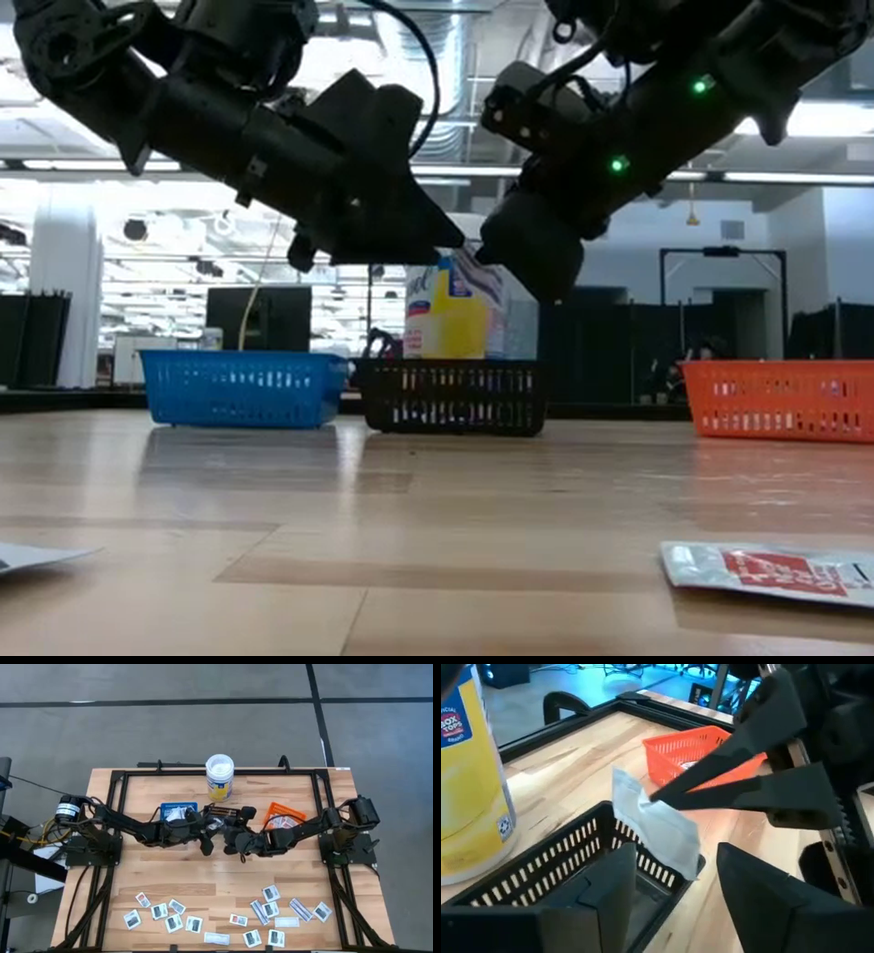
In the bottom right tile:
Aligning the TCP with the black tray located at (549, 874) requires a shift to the left.
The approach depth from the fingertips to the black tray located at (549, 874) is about 3.7 in.
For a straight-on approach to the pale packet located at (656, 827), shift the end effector 0.3 in left and 0.0 in up.
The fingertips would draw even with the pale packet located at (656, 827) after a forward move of 1.0 in.
